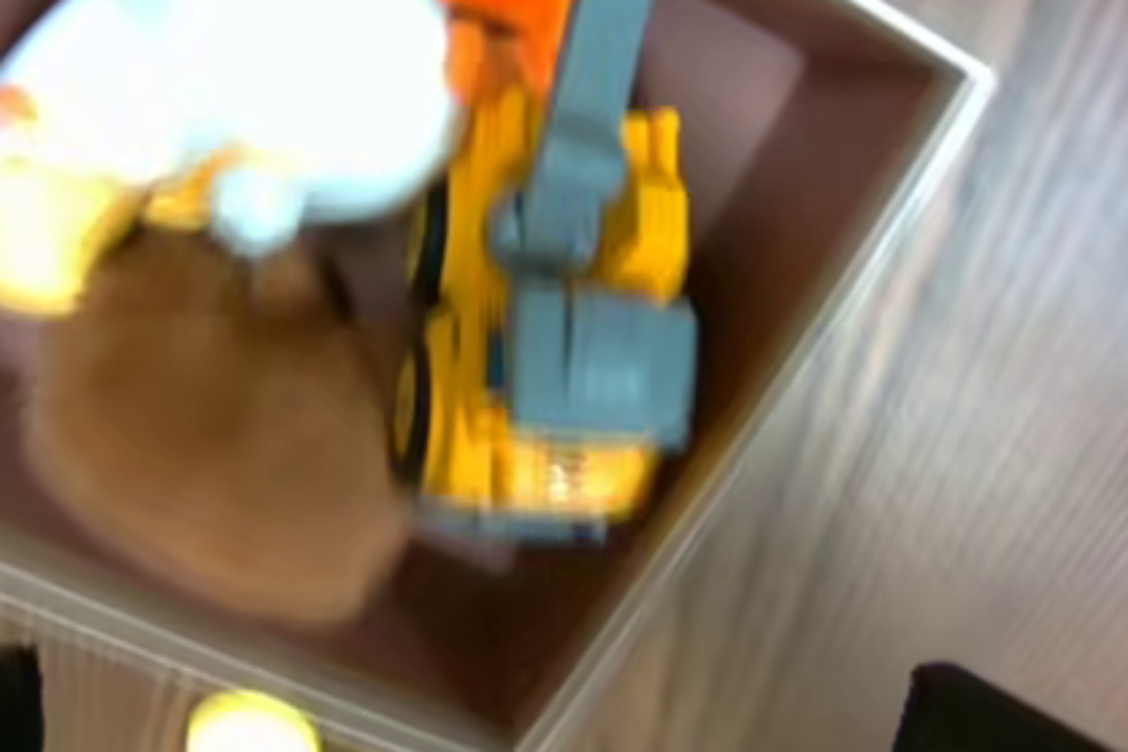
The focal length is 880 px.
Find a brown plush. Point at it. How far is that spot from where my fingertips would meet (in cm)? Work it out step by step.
Where the fingertips would meet: pixel (467, 689), depth ≈ 9.5 cm
Brown plush: pixel (209, 388), depth ≈ 20.9 cm
Ahead = object depth - fingertip depth = 20.9 - 9.5 = 11.4 cm
Right of the fingertips ≈ -6.2 cm
Down from the fingertips ≈ -3.1 cm
Distance = √(ahead² + right² + down²) = √(11.4² + (-6.2)² + (-3.1)²) = 13.3 cm
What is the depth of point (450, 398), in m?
0.197
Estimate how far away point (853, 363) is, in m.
0.274
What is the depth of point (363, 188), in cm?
18.5
